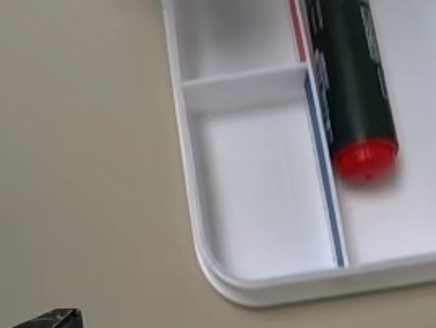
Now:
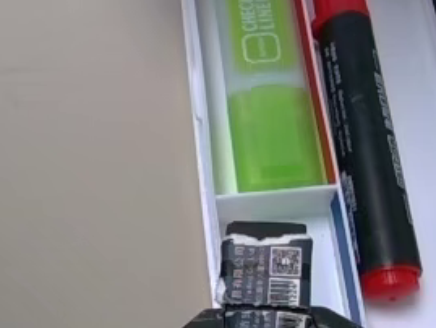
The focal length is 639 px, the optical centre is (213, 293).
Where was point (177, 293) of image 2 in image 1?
[155, 187]
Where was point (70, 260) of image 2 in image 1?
[50, 162]
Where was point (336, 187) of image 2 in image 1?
[307, 65]
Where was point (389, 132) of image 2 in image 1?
[363, 4]
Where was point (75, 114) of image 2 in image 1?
[48, 16]
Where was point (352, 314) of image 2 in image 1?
[327, 194]
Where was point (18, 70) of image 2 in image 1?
out of view
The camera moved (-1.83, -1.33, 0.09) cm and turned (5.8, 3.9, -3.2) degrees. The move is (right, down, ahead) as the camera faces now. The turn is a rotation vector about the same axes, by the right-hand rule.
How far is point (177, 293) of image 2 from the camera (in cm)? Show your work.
Match in image 1: (155, 187)
Lens distortion: small
With the camera's turn undone = (155, 187) rotated by (-5.8, -3.9, 3.2) degrees = (116, 248)
Parallax in x = 116 - 177 = -61 px
Pixels from centre = 116 - 213 = -97 px
Depth = (focal length * move right - pixels from centre * move ahead) / parallax = (639 * (-1.83) - (-97) * 0.09) / (-61) = (-1169.37 - (-8.73)) / (-61) = -1160.64 / (-61) = 19.0 cm
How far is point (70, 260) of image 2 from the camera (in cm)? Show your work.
Match in image 1: (50, 162)
Lens distortion: small
With the camera's turn undone = (50, 162) rotated by (-5.8, -3.9, 3.2) degrees = (12, 216)
Parallax in x = 12 - 70 = -58 px
Pixels from centre = 12 - 213 = -201 px
Depth = (focal length * move right - pixels from centre * move ahead) / parallax = (639 * (-1.83) - (-201) * 0.09) / (-58) = (-1169.37 - (-18.09)) / (-58) = -1151.28 / (-58) = 19.8 cm
